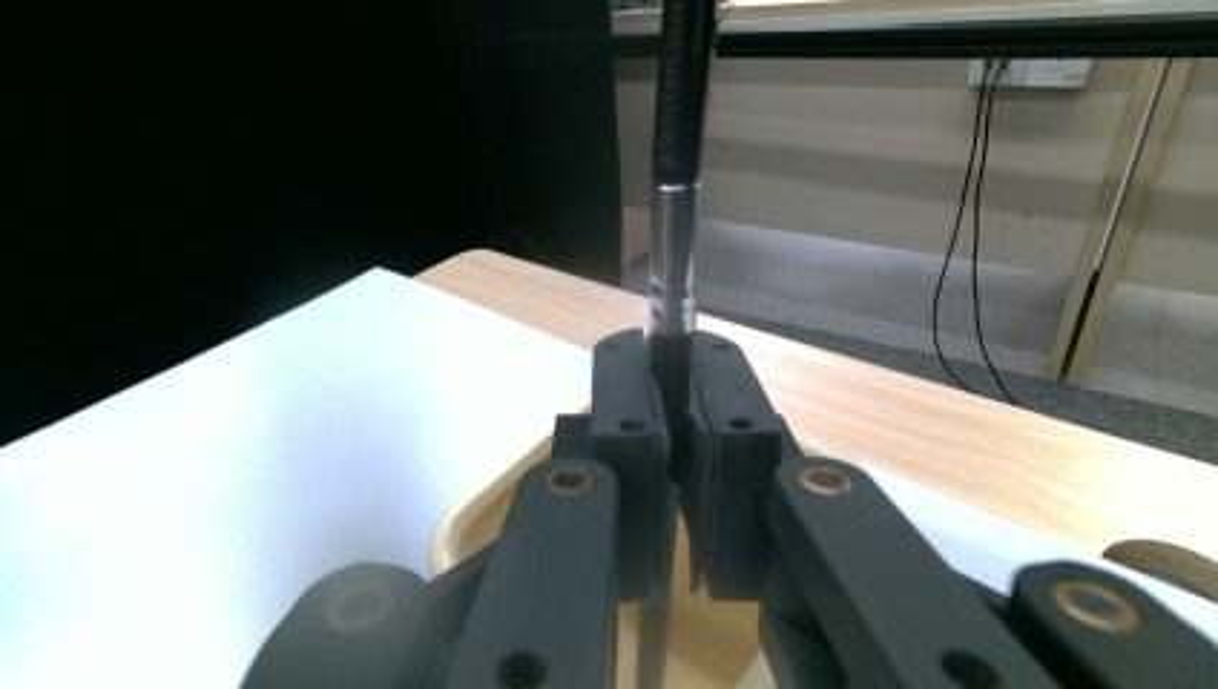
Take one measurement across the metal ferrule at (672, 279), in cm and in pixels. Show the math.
Real size: about 2.1 cm
Edge pixels: (670, 335), (676, 185)
Size in pixels = sqrt((676 - 670)^2 + (335 - 185)^2) = 150 px
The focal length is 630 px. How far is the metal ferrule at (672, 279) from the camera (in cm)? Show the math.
Depth = focal length * real size / size in pixels = 630 * 2.1 / 150 = 8.8 cm
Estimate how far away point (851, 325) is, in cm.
153.1
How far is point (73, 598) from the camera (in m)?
0.278
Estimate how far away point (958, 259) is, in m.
1.289
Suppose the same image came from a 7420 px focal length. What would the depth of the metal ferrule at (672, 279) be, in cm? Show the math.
Depth = focal length * real size / size in pixels = 7420 * 2.1 / 150 = 103.9 cm
